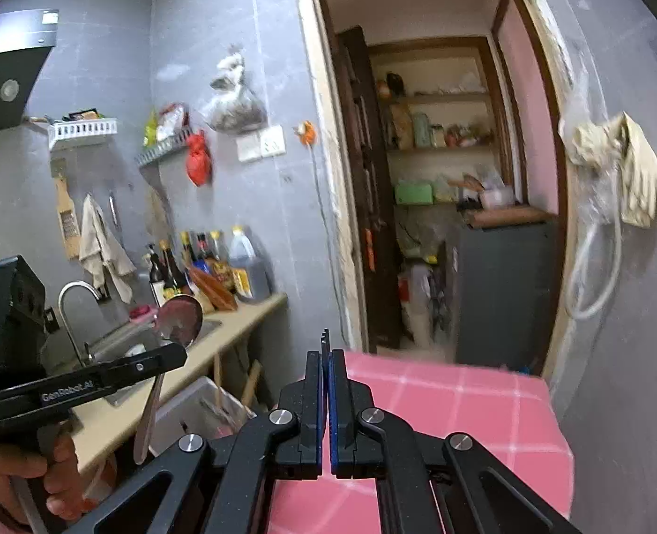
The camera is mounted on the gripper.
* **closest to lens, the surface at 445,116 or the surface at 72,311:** the surface at 72,311
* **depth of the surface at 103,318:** 79.9 cm
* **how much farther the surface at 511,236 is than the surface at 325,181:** 16.7 cm
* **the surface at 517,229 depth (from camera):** 96.8 cm
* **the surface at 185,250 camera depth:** 99.1 cm
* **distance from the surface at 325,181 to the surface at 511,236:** 76.5 cm
